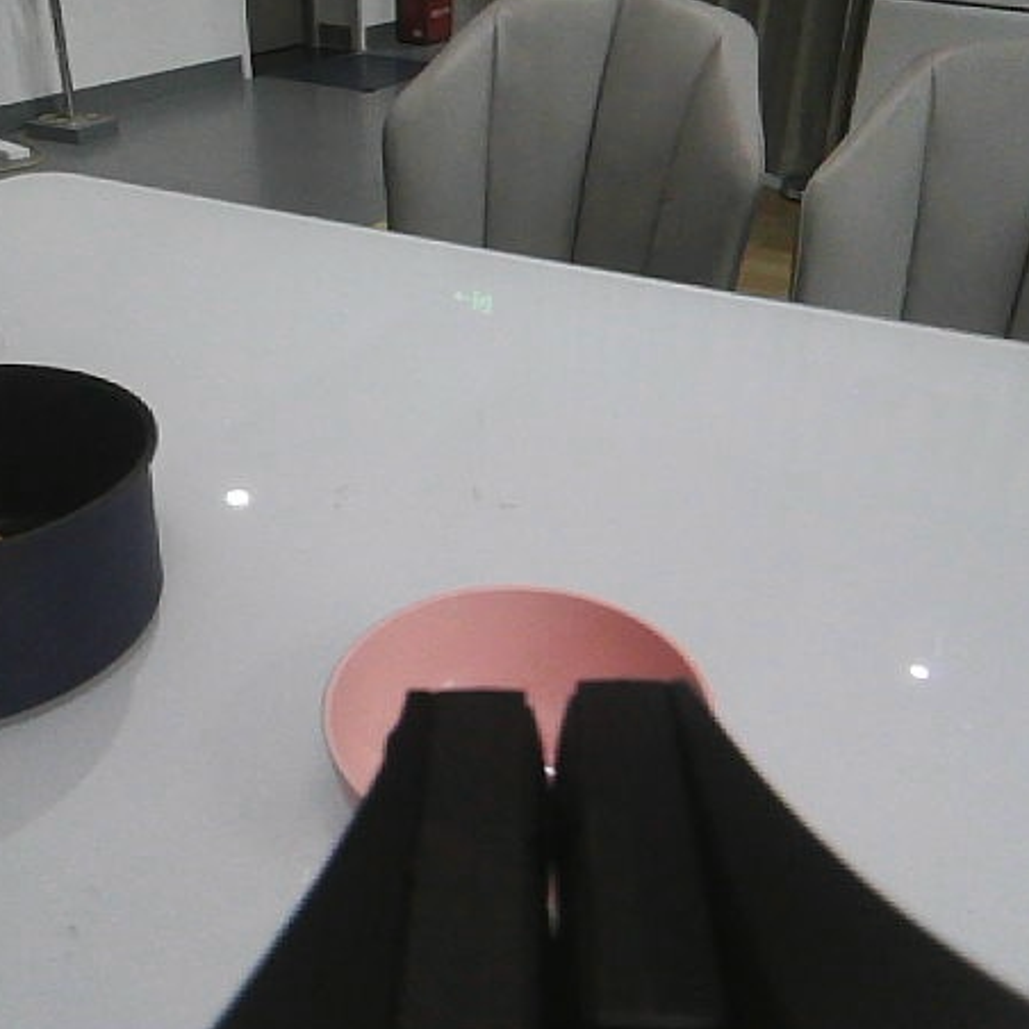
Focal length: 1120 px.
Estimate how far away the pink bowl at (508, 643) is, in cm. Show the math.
Physical size ≈ 13.2 cm
Edge pixels: (324, 708), (679, 649)
Apparent size = sqrt((679 - 324)^2 + (708 - 649)^2) = 360 px
Depth = focal length * physical size / apparent size = 1120 * 13.2 / 360 = 41.1 cm
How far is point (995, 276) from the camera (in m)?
1.214
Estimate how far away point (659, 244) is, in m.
1.330
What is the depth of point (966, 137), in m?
1.187
